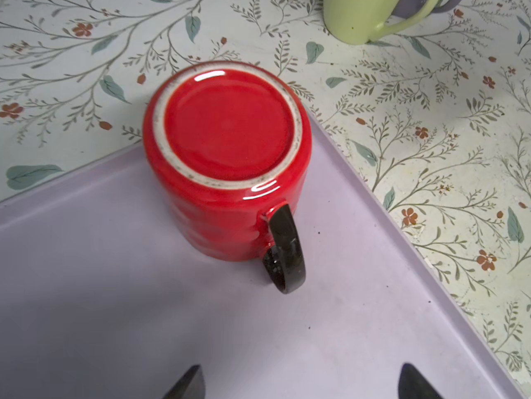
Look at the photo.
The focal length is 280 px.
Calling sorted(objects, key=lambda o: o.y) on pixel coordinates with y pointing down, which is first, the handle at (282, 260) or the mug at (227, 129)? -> The mug
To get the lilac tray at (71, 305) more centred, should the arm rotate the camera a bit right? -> No
